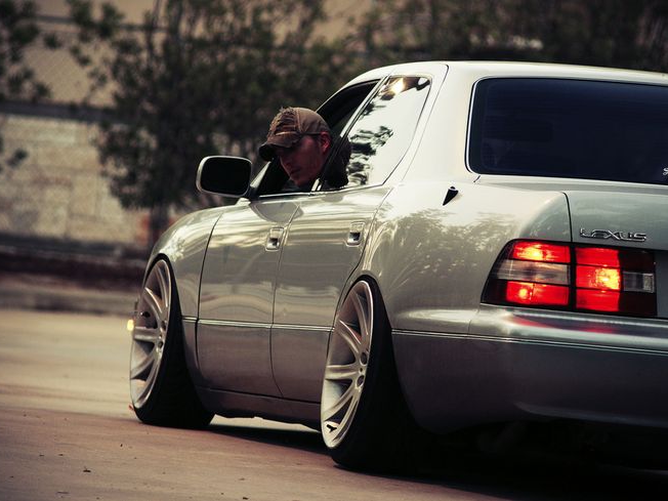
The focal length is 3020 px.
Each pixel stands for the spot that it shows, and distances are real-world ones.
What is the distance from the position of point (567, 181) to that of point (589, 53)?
89.7 ft

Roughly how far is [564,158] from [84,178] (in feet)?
95.5

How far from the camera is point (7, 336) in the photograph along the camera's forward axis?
2379 cm

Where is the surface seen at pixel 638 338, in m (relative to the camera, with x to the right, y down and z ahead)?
(0.97, 0.28, 9.62)

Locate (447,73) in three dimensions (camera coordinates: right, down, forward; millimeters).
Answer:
(437, -685, 11674)

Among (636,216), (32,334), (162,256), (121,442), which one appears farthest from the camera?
(32,334)

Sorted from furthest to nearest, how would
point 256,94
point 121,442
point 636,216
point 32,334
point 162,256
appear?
point 256,94, point 32,334, point 162,256, point 121,442, point 636,216

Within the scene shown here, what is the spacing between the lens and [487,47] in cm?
3764

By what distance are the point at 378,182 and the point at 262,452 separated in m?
1.49

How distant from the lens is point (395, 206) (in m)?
11.0

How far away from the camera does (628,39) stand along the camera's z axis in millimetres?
37493

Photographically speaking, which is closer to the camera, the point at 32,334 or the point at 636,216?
the point at 636,216

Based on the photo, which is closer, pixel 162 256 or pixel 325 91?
pixel 162 256

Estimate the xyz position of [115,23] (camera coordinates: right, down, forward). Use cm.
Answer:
(-266, -277, 3679)

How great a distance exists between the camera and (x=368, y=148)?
40.2 feet

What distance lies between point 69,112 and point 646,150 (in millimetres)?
27975

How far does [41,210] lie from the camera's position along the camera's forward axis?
3878 centimetres

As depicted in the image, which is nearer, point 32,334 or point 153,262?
point 153,262

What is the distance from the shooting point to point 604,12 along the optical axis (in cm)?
3768

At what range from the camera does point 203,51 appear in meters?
37.1

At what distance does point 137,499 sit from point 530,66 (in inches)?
126

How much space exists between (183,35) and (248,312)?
24655 millimetres

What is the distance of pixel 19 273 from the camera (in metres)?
34.8
